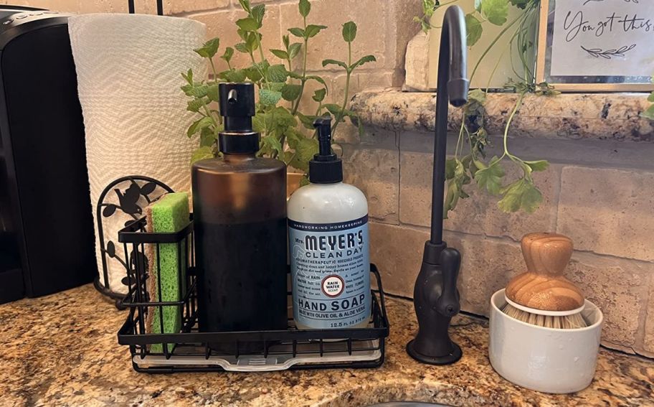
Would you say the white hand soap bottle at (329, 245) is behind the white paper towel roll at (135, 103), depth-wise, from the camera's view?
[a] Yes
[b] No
b
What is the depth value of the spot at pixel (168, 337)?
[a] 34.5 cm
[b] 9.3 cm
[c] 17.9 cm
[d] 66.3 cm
d
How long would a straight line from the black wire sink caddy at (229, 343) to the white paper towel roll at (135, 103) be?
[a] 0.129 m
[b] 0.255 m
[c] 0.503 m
b
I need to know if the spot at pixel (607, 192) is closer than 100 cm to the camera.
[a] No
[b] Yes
b
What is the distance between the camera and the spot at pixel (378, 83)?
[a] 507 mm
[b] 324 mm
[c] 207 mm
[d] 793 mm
d
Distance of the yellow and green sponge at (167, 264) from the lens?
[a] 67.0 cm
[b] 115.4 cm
a
